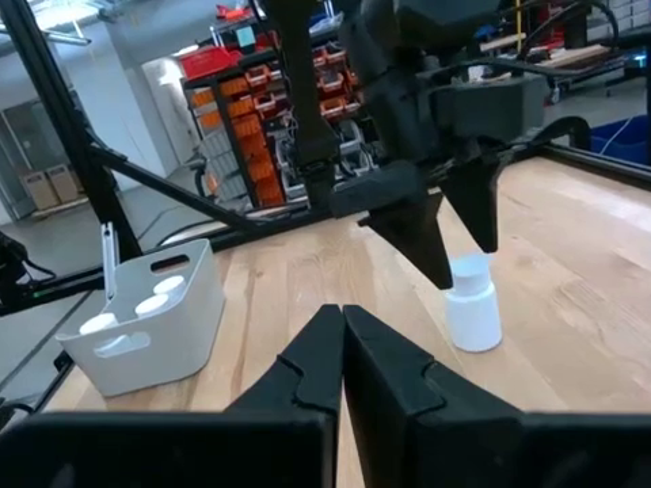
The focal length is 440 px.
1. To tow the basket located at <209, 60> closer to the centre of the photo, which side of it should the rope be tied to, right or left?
right
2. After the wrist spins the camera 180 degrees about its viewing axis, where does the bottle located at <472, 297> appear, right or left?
left
